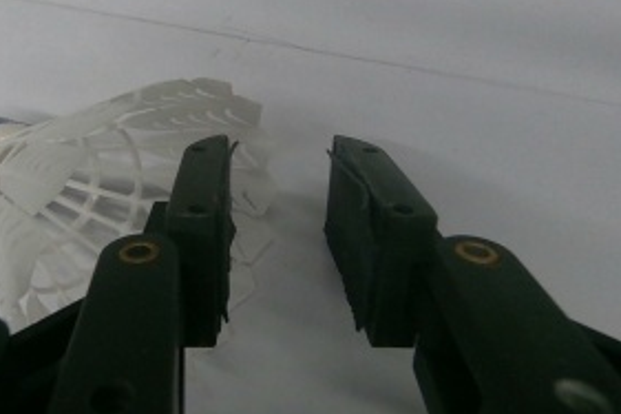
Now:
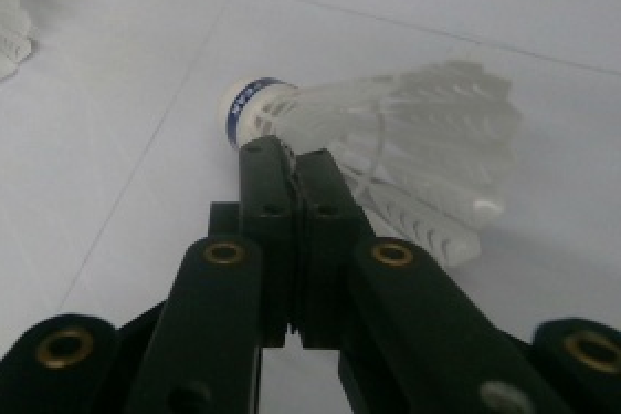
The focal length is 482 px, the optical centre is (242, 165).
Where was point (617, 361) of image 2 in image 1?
on the gripper
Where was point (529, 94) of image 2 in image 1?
[302, 96]
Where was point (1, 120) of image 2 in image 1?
out of view
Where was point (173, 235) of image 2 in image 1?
out of view
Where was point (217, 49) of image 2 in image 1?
out of view
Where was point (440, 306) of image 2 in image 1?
on the gripper
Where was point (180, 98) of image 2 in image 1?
out of view
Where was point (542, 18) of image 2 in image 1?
[314, 3]
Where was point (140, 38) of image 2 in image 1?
out of view
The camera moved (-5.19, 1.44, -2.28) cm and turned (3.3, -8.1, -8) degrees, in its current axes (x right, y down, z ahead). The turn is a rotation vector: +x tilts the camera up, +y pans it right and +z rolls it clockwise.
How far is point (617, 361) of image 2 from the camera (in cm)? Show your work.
Match in image 1: it moves with the camera, so can't triangulate
Estimated depth ≈ 5.5 cm
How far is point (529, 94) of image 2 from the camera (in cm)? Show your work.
Match in image 1: (302, 96)
Lens distortion: small
With the camera's turn undone = (302, 96) rotated by (-3.3, 8.1, 8) degrees = (380, 137)
Shift in x = 380 - 529 = -149 px
Pixels from centre = 380 - 242 = 138 px
Depth = (focal length · move right - pixels from centre · move ahead) / shift = (482 · (-5.19) - 138 · (-2.28)) / (-149) = (-2501.58 - (-314.64)) / (-149) = -2186.94 / (-149) = 14.7 cm
